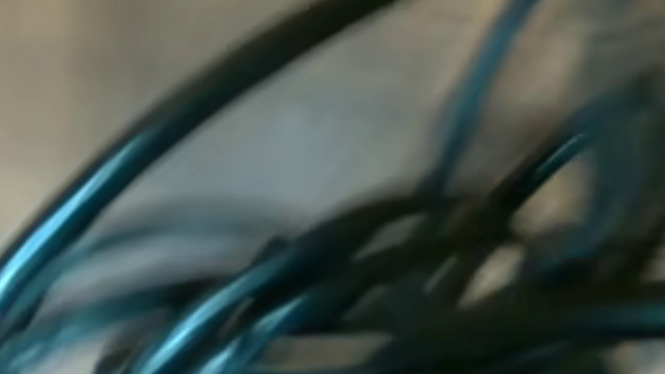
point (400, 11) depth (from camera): 20.0 cm
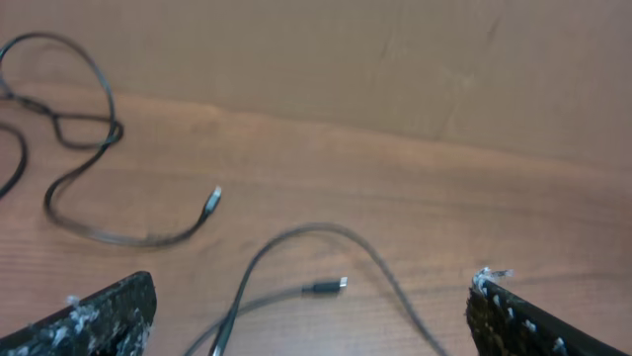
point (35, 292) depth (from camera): 24.7 cm
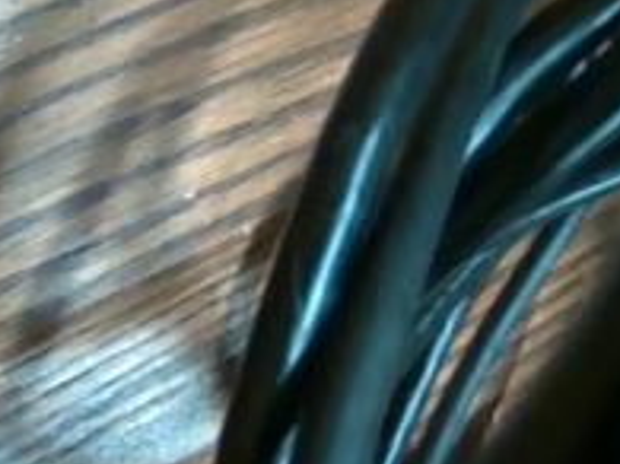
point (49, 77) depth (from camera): 11.1 cm
